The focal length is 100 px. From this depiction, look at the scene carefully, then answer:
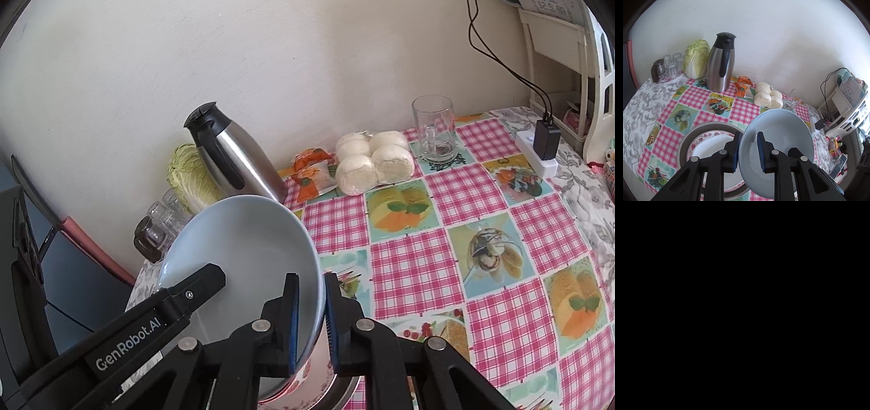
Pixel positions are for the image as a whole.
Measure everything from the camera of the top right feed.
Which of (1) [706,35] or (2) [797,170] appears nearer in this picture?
(2) [797,170]

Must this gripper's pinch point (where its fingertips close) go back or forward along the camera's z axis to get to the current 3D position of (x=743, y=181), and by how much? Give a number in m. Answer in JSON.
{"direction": "forward", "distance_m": 0.066}

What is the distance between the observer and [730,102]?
1.402 feet

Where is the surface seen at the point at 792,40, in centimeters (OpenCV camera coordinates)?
(24.4, -37.3, 37.7)

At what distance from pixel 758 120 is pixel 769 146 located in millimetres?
40

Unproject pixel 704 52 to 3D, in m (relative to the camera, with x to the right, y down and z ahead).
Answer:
(-0.196, -0.256, 0.345)

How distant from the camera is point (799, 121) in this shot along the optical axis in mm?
129

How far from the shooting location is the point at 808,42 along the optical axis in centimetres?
36.0

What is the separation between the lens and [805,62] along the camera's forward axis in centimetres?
45.9

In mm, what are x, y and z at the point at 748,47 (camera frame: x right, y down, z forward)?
(3, -339, 449)

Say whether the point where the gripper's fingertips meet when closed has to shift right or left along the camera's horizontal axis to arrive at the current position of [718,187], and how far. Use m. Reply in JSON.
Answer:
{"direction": "left", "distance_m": 0.018}

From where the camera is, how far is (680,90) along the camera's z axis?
373mm

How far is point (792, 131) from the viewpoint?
0.14 metres

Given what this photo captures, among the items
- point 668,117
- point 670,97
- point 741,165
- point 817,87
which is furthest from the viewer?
point 817,87

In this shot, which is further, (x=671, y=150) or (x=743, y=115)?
(x=743, y=115)

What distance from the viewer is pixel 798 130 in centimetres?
13.2

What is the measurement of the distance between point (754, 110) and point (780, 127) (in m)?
0.29

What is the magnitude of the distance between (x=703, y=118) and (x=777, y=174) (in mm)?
346

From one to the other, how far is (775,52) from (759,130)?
0.49 meters

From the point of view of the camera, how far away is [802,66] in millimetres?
480

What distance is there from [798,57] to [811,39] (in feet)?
0.51

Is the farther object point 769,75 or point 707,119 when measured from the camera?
point 769,75

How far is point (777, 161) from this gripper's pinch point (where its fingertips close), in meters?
0.07

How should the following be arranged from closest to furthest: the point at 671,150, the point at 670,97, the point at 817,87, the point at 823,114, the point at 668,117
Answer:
the point at 671,150 < the point at 668,117 < the point at 670,97 < the point at 817,87 < the point at 823,114

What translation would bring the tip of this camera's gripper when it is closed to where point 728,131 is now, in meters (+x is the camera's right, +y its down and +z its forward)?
(-0.061, 0.035, 0.152)

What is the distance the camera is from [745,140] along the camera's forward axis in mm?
104

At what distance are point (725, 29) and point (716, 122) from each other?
47.5 cm
